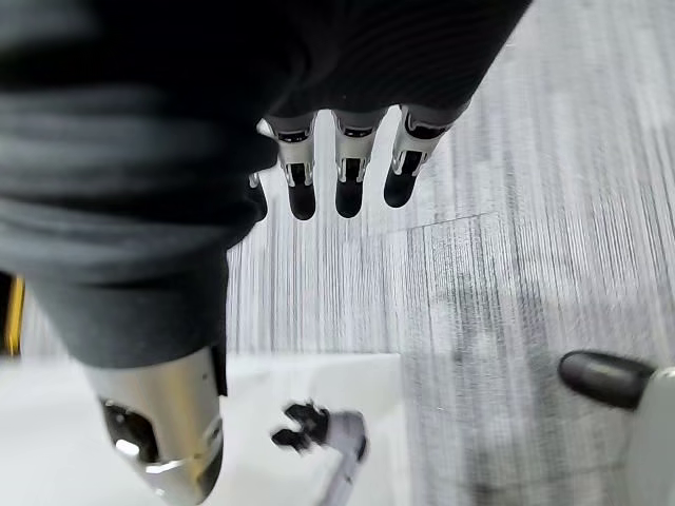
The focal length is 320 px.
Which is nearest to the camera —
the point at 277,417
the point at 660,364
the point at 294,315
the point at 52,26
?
the point at 52,26

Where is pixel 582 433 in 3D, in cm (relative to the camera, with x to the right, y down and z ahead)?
(36.6, 23.8, 44.4)

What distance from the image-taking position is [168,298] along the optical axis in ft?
0.166

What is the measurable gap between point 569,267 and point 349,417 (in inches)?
15.55

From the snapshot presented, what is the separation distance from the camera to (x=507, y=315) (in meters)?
0.505

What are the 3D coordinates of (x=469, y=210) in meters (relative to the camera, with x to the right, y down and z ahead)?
(0.253, -0.100, 0.556)

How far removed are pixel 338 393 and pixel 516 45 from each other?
2.148 feet

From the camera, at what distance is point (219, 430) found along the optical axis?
0.254 feet

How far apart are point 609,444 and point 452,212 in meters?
0.408

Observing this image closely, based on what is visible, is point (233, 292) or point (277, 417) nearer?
point (277, 417)

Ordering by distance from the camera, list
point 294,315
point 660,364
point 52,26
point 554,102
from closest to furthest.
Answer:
point 52,26, point 660,364, point 554,102, point 294,315

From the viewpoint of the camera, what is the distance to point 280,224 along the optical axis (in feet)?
2.644

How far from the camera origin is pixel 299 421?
294 millimetres

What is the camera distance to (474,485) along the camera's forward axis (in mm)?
498

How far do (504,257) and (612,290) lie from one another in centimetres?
14.4

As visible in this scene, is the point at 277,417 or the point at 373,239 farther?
the point at 373,239

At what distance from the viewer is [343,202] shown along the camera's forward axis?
18.0 centimetres

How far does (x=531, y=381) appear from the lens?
1.574ft

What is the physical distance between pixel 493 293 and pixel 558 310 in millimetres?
91

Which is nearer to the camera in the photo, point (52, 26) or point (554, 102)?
point (52, 26)

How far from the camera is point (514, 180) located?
1.721 feet

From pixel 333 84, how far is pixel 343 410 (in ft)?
1.179

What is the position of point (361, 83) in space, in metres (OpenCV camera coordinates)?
(0.007, -0.036, 0.062)
